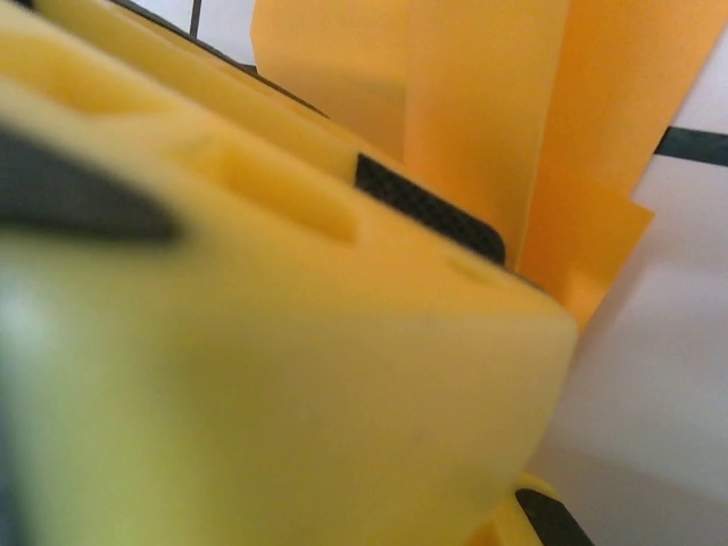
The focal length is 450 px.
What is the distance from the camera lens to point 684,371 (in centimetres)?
6.3

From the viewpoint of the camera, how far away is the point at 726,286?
0.196 feet

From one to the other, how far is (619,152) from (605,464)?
1.88 inches

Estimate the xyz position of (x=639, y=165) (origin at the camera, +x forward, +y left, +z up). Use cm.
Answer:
(6.3, -3.9, 1.6)

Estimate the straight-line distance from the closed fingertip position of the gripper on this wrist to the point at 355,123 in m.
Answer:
0.067

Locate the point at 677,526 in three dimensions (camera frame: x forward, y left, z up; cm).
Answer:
(6.5, -4.6, -3.6)

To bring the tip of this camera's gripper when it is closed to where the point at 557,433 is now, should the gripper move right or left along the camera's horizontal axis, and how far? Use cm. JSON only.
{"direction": "right", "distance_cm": 3.0}

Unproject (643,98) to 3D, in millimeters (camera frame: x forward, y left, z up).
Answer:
(63, -39, 25)

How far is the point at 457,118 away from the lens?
7.7cm

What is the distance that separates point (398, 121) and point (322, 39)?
28 mm

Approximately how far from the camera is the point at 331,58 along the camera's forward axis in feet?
0.316

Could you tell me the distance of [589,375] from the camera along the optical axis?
0.071 meters

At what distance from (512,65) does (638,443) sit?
0.062 meters

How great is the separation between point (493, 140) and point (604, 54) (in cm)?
1.9

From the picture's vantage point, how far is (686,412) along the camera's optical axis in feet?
0.208

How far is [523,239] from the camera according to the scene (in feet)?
0.237

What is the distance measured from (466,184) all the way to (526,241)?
0.56 inches

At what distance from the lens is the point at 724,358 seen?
0.061 meters

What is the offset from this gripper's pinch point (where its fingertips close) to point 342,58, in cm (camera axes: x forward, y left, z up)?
(0.2, 0.6, 8.1)

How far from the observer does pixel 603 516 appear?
71 mm
